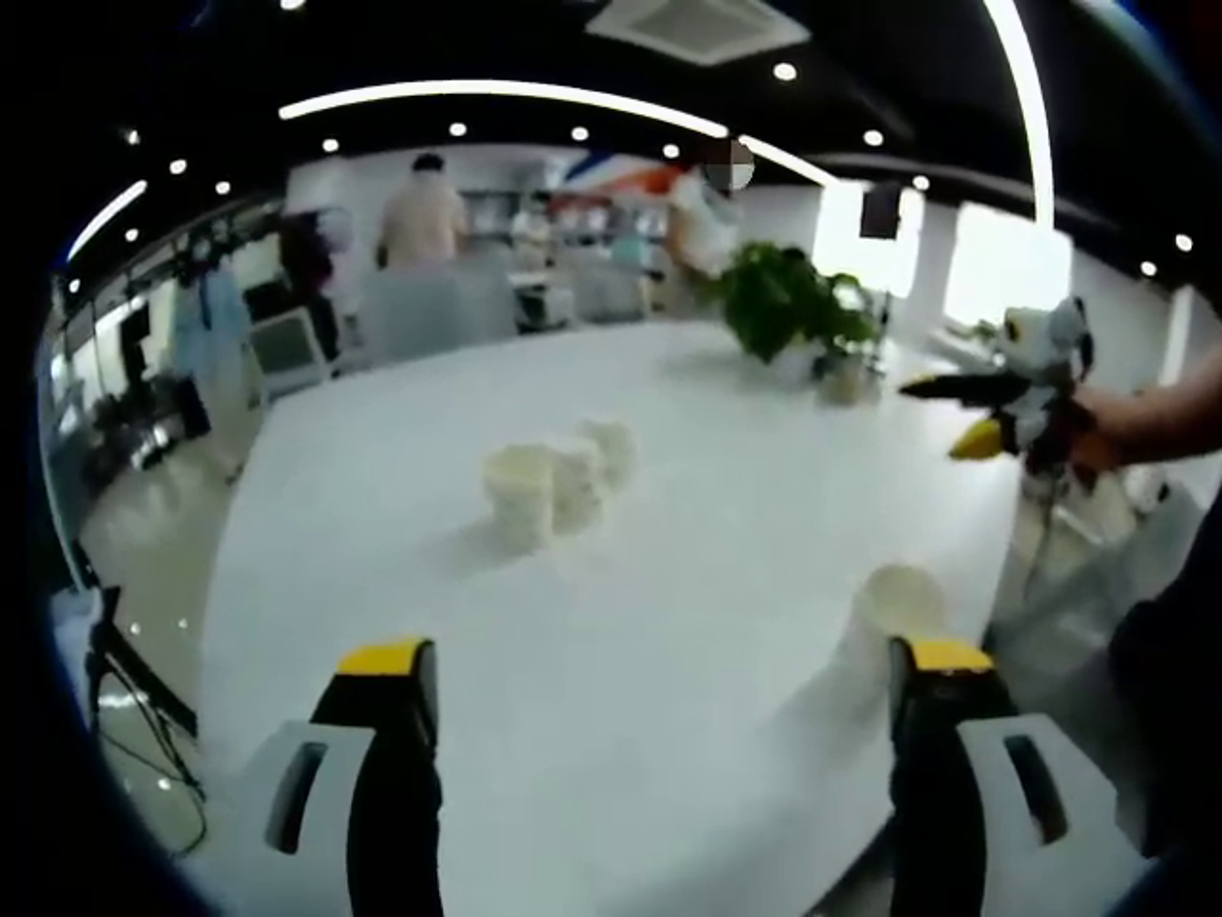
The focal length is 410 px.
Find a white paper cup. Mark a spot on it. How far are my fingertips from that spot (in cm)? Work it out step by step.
Where the fingertips would meet: pixel (645, 628), depth ≈ 12.4 cm
White paper cup: pixel (516, 472), depth ≈ 35.1 cm
Forward = object depth - fingertip depth = 35.1 - 12.4 = 22.7 cm
Right of the fingertips ≈ -12.0 cm
Down from the fingertips ≈ -4.9 cm
Distance = √(forward² + right² + down²) = √(22.7² + (-12.0)² + (-4.9)²) = 26.1 cm
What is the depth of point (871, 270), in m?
4.653
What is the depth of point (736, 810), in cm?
18.2
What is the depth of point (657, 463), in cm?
53.4
